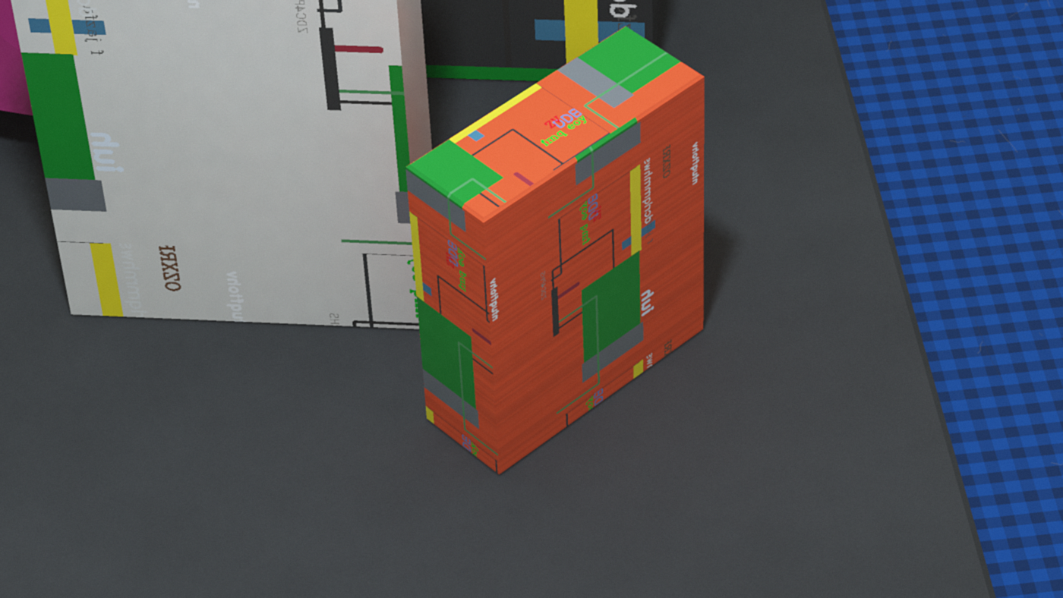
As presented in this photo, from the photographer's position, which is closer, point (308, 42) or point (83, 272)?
point (308, 42)

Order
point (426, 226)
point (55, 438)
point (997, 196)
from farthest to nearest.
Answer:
point (997, 196)
point (55, 438)
point (426, 226)

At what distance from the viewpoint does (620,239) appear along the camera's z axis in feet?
2.635

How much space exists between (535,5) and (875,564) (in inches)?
8.07

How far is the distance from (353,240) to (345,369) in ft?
0.120

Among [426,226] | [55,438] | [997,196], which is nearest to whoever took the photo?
[426,226]

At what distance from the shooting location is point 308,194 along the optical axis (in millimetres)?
827

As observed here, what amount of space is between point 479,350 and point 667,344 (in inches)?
2.81

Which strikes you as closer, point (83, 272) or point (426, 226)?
point (426, 226)

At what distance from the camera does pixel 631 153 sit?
78.7 cm

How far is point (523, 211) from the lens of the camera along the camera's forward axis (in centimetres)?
76.7

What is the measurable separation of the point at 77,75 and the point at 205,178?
0.044 meters

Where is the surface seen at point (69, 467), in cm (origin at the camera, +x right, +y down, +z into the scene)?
(-11.9, 4.3, 82.8)

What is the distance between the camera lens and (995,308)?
1.882 meters

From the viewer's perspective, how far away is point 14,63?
0.931m

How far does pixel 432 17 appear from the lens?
3.002ft

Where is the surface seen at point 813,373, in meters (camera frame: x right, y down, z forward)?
(0.074, 0.020, 0.842)

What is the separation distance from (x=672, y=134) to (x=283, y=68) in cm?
9.8

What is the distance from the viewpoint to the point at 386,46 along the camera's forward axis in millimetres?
789

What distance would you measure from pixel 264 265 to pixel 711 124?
145mm

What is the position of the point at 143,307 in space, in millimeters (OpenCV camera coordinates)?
(-104, 2, 862)

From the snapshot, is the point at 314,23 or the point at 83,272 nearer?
the point at 314,23

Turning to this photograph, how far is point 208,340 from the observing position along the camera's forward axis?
0.859 m
